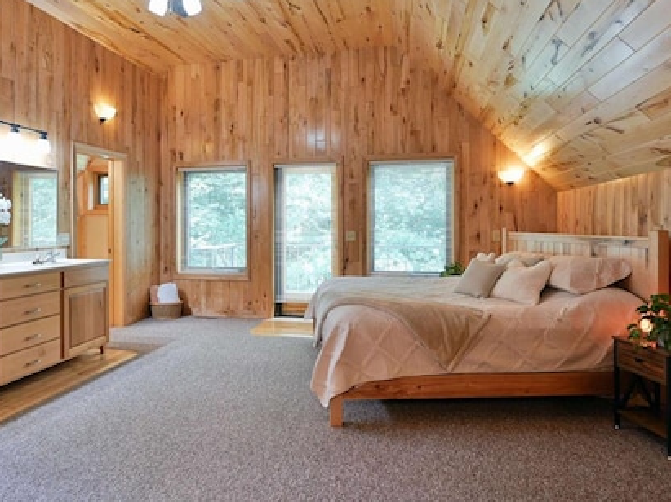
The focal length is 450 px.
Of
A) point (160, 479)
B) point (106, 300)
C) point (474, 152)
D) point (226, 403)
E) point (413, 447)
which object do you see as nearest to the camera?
point (160, 479)

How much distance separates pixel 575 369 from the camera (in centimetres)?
293

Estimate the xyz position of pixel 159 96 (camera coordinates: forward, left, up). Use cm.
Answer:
(569, 232, 203)

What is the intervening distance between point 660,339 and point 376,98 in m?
3.82

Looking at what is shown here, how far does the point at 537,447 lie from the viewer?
256cm

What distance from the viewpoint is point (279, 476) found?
2.19 m

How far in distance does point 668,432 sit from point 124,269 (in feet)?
16.6

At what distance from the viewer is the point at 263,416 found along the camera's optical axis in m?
2.85

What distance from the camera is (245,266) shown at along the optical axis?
18.8ft

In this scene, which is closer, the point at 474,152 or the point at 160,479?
the point at 160,479

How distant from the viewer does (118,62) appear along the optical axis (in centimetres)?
498

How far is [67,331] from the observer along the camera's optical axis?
3.63 meters

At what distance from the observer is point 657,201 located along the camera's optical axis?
10.2 feet

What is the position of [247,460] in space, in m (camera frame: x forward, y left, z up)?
(2.33, 0.45, -1.05)

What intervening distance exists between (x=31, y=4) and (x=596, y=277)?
514 centimetres

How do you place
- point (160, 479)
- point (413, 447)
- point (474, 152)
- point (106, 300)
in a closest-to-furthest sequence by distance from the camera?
point (160, 479)
point (413, 447)
point (106, 300)
point (474, 152)

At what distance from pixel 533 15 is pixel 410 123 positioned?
2738mm

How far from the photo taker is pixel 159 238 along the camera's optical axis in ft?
19.3

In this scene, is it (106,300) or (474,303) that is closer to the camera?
(474,303)

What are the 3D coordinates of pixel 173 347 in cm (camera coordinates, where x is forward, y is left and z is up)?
(436, 157, -93)

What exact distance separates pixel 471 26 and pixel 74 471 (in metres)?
3.70

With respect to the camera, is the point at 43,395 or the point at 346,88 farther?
the point at 346,88

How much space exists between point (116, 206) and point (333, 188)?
261 centimetres
